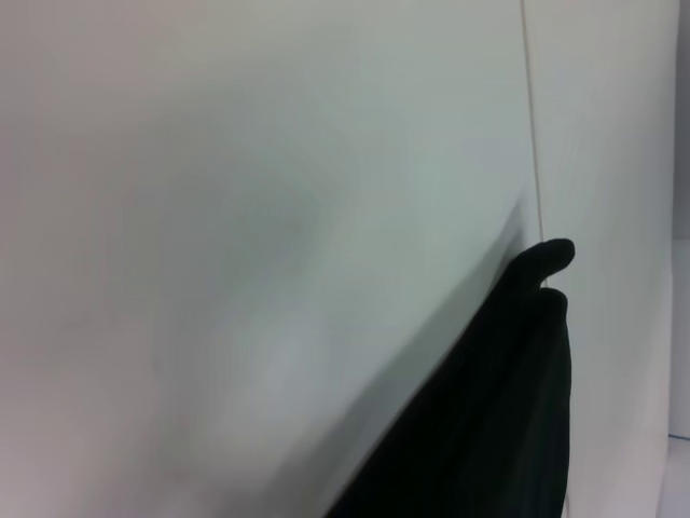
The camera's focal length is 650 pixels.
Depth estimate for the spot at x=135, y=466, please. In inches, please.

approx. 5.3 inches

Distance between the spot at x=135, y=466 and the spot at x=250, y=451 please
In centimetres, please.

approx. 3.8 centimetres

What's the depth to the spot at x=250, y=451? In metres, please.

approx. 0.167 metres

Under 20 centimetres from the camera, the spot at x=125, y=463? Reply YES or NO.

YES

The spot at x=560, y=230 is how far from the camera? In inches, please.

approx. 16.1 inches

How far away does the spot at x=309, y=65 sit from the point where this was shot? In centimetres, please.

approx. 17.5 centimetres

